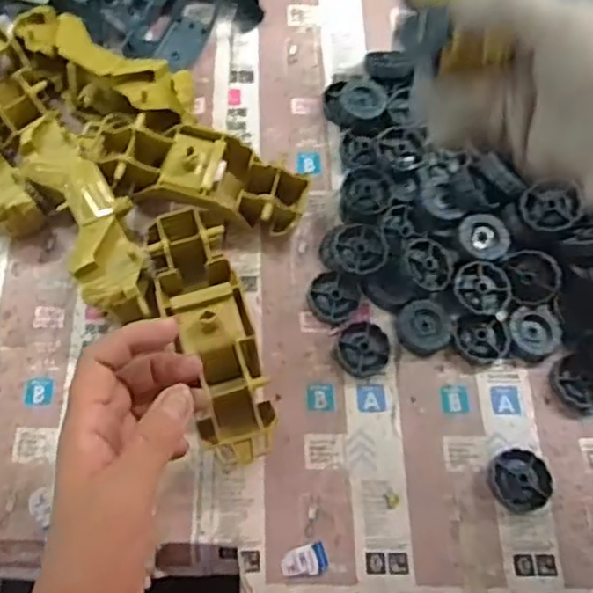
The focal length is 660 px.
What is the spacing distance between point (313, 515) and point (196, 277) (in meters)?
0.183

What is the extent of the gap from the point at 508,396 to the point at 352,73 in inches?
11.58

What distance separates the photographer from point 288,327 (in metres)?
0.495

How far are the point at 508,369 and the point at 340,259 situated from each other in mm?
144

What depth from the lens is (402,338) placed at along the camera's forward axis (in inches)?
19.64

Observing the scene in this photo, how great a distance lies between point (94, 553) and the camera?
298 millimetres

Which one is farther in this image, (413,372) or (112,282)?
(413,372)

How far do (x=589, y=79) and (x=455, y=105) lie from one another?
0.081 meters

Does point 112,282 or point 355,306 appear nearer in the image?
point 112,282

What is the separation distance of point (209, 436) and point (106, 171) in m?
0.204

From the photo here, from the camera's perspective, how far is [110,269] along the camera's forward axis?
44.4cm

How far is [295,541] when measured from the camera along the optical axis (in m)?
0.450

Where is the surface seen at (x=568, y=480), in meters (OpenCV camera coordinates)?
(0.180, 0.123, 0.487)

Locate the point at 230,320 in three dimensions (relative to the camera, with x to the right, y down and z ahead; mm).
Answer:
(-46, 15, 444)

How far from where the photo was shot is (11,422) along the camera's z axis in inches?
17.73

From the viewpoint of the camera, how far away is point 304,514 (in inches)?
17.93

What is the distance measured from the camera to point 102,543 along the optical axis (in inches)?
11.80

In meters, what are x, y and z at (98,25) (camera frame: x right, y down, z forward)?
(-0.174, -0.238, 0.547)

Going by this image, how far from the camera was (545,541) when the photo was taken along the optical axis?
0.472 metres

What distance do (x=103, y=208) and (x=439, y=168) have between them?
0.896 ft
